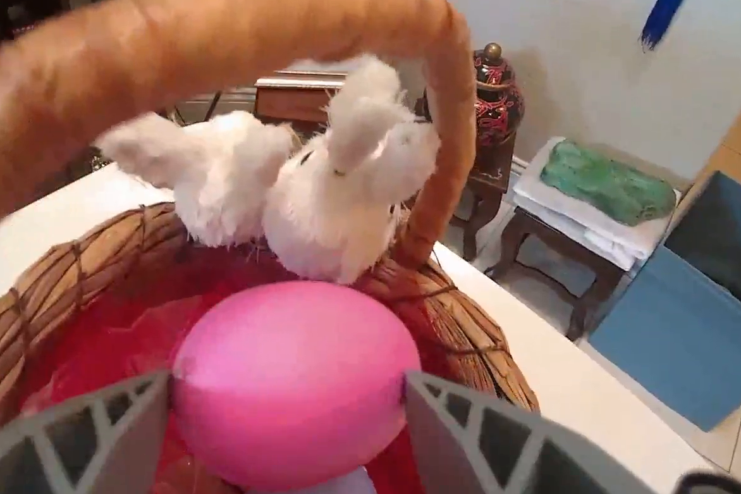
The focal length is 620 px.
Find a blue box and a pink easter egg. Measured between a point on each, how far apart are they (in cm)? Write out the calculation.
Blue box: at (716, 315), depth ≈ 107.9 cm
Pink easter egg: at (288, 372), depth ≈ 11.5 cm
Difference across the image ≈ 82.4 cm
Depth difference = 107.9 - 11.5 = 96.4 cm
Straight-line distance = √(difference across the image² + depth difference²) = √(82.4² + 96.4²) = 126.8 cm
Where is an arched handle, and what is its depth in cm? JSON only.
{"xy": [131, 54], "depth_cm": 6.5}
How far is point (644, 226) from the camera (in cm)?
117.2
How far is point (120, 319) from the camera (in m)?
0.269
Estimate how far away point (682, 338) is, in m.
1.150
